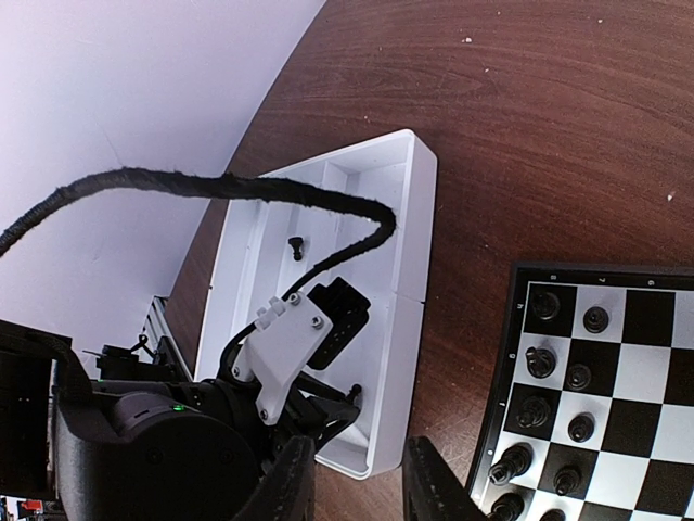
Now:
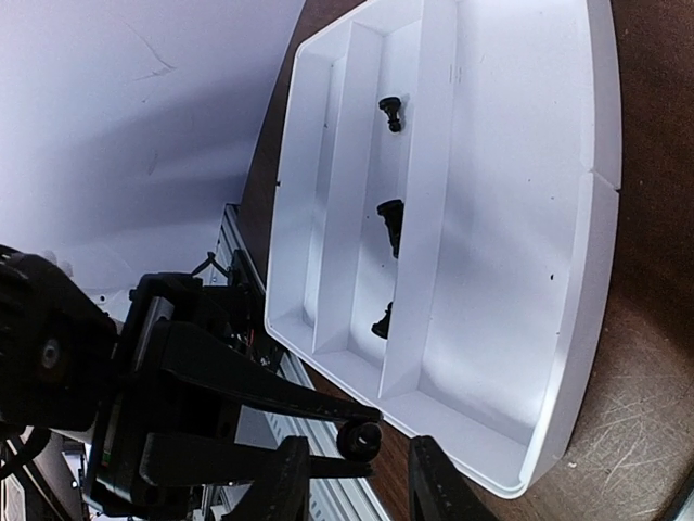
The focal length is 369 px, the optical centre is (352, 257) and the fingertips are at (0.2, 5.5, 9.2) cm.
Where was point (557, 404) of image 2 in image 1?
[380, 428]
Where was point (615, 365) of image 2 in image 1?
[425, 401]
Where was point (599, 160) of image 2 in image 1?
[401, 287]
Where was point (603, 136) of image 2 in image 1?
[407, 273]
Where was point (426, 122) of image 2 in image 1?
[316, 256]
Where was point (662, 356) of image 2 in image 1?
[452, 393]
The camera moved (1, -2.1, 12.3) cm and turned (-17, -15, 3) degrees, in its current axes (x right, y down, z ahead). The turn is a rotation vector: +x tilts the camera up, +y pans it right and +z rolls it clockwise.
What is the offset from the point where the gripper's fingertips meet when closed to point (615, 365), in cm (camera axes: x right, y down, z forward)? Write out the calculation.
In image 1: (425, 401)
Lens distortion: too large to triangulate
Depth by eye ≈ 12.8 cm
Right of the camera ≈ 11.5 cm
Down from the camera ≈ 4.7 cm
Offset = (right, down, depth) - fingertips = (11.5, 4.7, 12.8) - (0.2, 5.5, 9.2) = (11.3, -0.8, 3.6) cm
Would the fingertips close on that exact spot? no
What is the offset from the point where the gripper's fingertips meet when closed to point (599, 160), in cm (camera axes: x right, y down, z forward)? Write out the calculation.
In image 1: (401, 287)
Lens distortion: too large to triangulate
Depth by eye ≈ 10.9 cm
Right of the camera ≈ 8.9 cm
Down from the camera ≈ -3.5 cm
Offset = (right, down, depth) - fingertips = (8.9, -3.5, 10.9) - (0.2, 5.5, 9.2) = (8.7, -9.0, 1.7) cm
Would the fingertips close on that exact spot? no
